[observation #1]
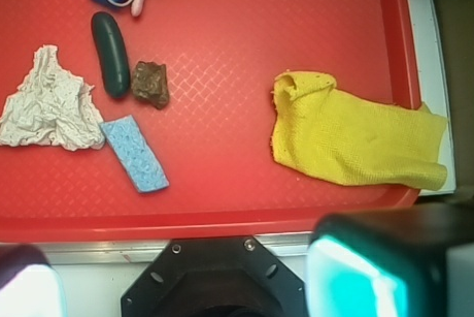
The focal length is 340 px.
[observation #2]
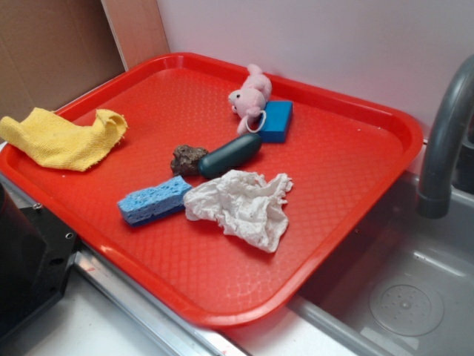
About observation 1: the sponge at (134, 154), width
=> Approximately 2.7 cm
